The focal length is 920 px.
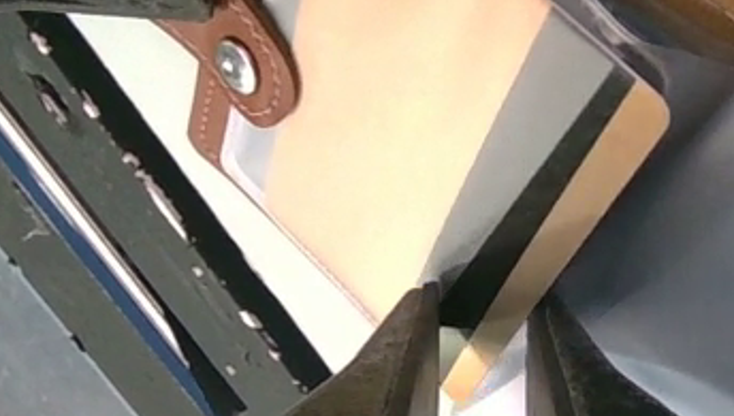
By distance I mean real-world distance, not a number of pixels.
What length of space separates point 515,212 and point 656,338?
0.089 ft

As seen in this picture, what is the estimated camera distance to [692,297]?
0.12 meters

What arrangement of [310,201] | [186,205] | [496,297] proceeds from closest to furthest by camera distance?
1. [496,297]
2. [310,201]
3. [186,205]

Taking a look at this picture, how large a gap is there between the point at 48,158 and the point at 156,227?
45 mm

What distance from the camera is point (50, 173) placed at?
0.865 ft

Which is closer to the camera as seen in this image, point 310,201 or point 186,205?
point 310,201

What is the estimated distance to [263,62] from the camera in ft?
0.48

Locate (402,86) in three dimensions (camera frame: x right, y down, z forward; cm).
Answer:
(0.5, -1.7, 12.9)

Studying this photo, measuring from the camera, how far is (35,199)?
0.27m

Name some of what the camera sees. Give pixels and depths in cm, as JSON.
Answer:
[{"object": "orange card", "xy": [410, 94], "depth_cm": 12.9}]

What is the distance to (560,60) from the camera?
0.10 m

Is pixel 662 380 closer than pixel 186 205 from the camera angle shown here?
Yes

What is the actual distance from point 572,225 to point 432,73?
0.03 metres

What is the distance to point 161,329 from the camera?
280 millimetres

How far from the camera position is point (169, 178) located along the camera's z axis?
8.78 inches

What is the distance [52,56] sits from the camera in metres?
0.22

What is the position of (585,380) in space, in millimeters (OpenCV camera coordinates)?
(24, 19, 98)

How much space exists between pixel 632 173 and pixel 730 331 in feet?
0.10
